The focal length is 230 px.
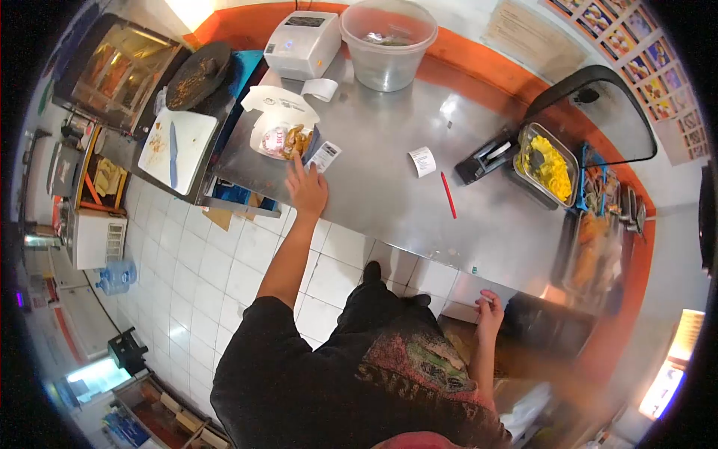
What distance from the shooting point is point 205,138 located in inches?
25.45

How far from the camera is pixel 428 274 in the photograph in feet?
4.834

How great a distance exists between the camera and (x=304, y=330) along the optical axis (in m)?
1.449

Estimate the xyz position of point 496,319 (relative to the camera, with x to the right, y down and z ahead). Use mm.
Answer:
(312, 238, 444)

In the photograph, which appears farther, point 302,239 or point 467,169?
point 467,169

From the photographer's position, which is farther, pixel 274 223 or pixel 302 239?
pixel 274 223

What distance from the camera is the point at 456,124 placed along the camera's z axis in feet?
3.561

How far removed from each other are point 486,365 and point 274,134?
0.815 meters

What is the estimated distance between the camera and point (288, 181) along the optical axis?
22.56 inches

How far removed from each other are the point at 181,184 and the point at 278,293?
623mm

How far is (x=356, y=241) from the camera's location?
4.951 ft

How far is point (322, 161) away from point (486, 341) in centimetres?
63.9

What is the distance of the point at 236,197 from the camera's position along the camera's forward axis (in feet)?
3.231

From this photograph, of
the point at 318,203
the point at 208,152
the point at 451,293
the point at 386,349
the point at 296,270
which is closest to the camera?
the point at 386,349

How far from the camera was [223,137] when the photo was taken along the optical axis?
66.0 centimetres

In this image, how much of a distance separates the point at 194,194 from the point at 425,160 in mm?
771

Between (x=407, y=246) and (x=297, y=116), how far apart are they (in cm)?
51.7

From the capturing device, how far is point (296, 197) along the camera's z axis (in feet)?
1.865

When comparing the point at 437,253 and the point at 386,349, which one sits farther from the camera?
the point at 437,253

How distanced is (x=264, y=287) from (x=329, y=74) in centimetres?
70.4

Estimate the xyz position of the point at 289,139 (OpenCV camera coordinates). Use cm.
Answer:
(-21.6, -22.6, 60.8)

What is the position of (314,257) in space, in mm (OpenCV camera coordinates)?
(-324, 248, 1452)

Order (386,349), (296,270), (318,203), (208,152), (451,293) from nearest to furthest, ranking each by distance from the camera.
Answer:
(386,349)
(296,270)
(318,203)
(208,152)
(451,293)
